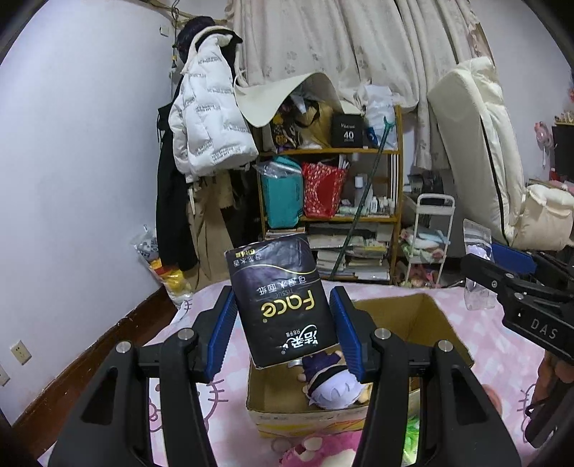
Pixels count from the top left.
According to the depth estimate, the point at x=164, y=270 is 96.8 centimetres from the camera.
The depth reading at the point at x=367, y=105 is 85.2 centimetres.
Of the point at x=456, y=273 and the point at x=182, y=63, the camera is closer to the point at x=182, y=63.
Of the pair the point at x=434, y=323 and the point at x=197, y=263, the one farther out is the point at x=197, y=263.
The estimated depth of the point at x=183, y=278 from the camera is 102.3 centimetres.
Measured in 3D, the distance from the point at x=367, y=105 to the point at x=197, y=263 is 112.9 centimetres.
